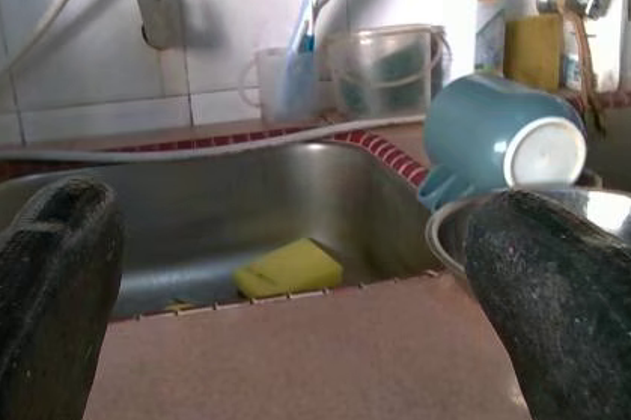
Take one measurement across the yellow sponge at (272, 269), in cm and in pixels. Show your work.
Real size: about 10.4 cm
Edge pixels: (234, 275), (335, 261)
Apparent size = sqrt((335 - 234)^2 + (275 - 261)^2) = 102 px
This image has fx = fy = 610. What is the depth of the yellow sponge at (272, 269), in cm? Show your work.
Depth = focal length * real size / apparent size = 610 * 10.4 / 102 = 62.2 cm
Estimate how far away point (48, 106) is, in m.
0.659
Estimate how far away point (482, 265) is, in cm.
9.7
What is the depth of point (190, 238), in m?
0.636
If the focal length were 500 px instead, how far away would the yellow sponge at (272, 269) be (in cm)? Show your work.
Depth = focal length * real size / apparent size = 500 * 10.4 / 102 = 51.0 cm
